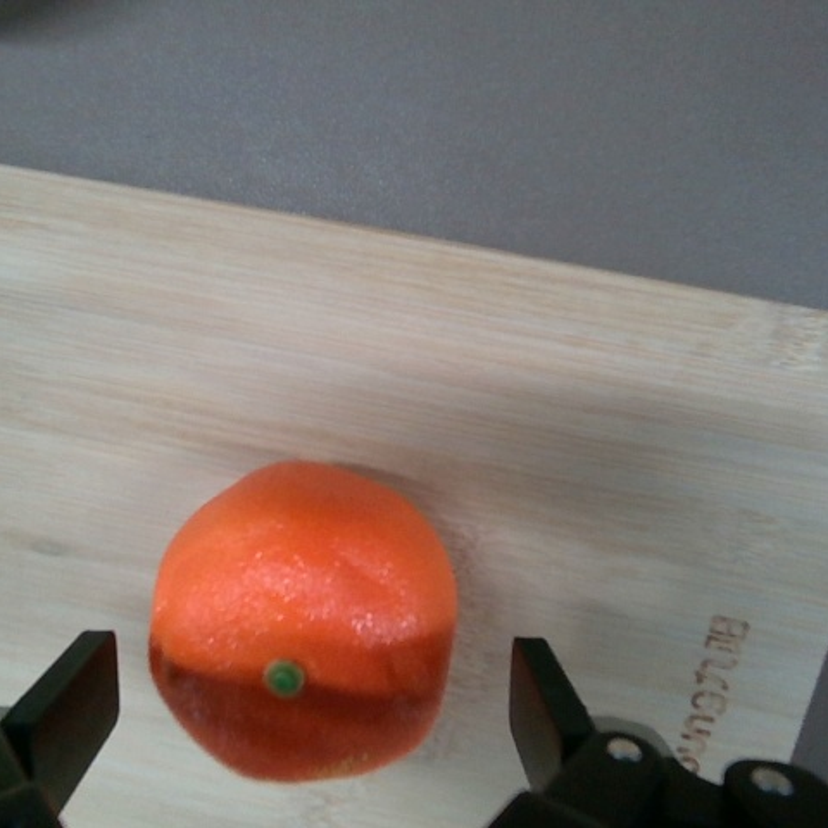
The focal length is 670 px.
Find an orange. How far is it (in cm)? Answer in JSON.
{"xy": [304, 630], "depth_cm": 13.7}
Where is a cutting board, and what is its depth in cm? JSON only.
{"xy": [646, 461], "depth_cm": 17.8}
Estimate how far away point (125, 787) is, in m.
0.21
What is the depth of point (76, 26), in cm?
18.7
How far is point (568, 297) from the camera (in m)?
0.17
